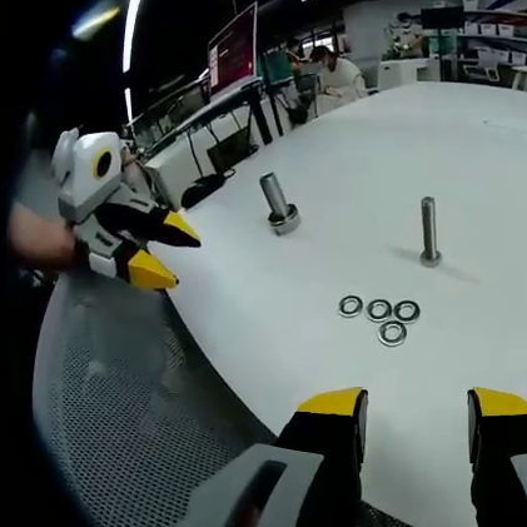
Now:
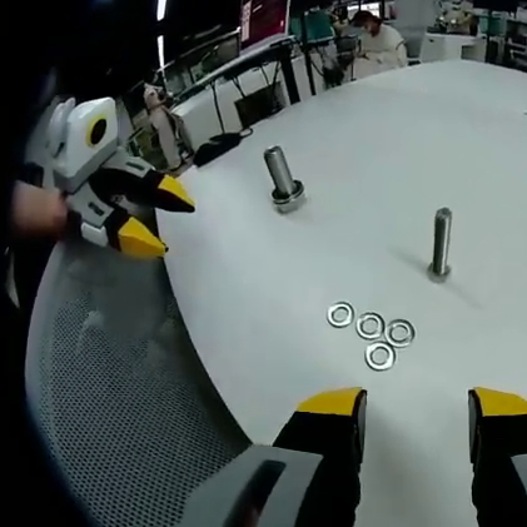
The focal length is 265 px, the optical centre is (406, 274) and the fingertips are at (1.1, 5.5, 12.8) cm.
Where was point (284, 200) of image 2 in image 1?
[281, 222]
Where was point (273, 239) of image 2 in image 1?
[273, 258]
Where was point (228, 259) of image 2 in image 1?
[235, 281]
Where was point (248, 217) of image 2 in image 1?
[247, 243]
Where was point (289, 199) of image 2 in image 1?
[285, 221]
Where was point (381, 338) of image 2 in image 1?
[390, 319]
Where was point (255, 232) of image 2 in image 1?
[257, 254]
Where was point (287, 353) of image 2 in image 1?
[303, 348]
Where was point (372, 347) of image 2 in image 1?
[383, 328]
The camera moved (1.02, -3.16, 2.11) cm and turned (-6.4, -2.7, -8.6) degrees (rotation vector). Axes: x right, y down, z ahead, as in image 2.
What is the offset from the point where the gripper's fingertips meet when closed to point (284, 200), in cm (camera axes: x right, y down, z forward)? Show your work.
Same point in image 1: (281, 222)
Lens distortion: large, but it mostly cancels out here
Without the rotation = (281, 222) rotated by (6.4, 2.7, 8.6) degrees = (304, 174)
Parallax in y = 174 - 200 = -26 px
Pixels from centre = 174 - 274 = -100 px
Depth = (focal length * move down - pixels from centre * move ahead) / parallax = (265 * (-3.16) - (-100) * 2.11) / (-26) = (-837.4 - (-211)) / (-26) = -626.4 / (-26) = 24.1 cm
Right of the camera ≈ -12.4 cm
Down from the camera ≈ -7.5 cm
Offset = (right, down, depth) - fingertips = (-12.4, -7.5, 24.1) - (1.1, 5.5, 12.8) = (-13.5, -13.0, 11.3) cm
Would closing now pinch that exact spot? no
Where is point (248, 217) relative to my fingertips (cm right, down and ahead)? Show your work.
Same point in image 1: (247, 243)
Lens distortion: large, but it mostly cancels out here
Without the rotation = (247, 243) rotated by (6.4, 2.7, 8.6) degrees = (268, 191)
Parallax in y = 191 - 217 = -26 px
Pixels from centre = 191 - 274 = -83 px
Depth = (focal length * move down - pixels from centre * move ahead) / parallax = (265 * (-3.16) - (-83) * 2.11) / (-26) = (-837.4 - (-175.13)) / (-26) = -662.27 / (-26) = 25.5 cm
Right of the camera ≈ -17.8 cm
Down from the camera ≈ -6.5 cm
Offset = (right, down, depth) - fingertips = (-17.8, -6.5, 25.5) - (1.1, 5.5, 12.8) = (-18.9, -12.0, 12.7) cm
Would closing now pinch that exact spot? no
